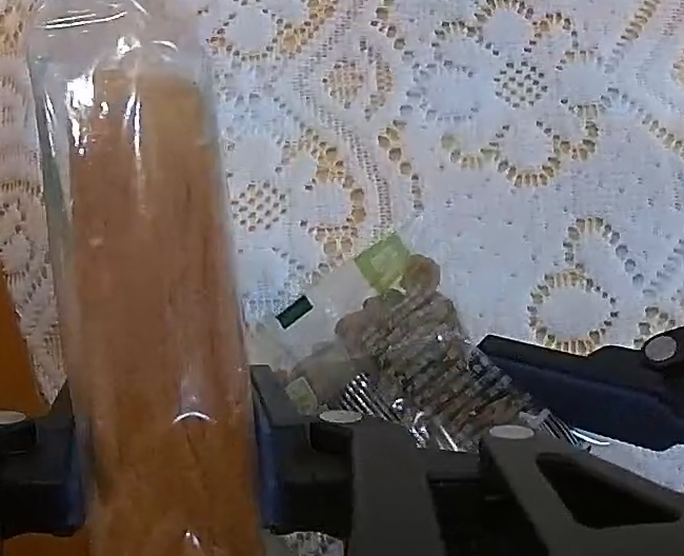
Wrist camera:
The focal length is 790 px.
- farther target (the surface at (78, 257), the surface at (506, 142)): the surface at (506, 142)
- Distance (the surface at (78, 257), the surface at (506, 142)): 0.155 m
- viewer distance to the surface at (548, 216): 0.227 m
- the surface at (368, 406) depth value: 0.177 m
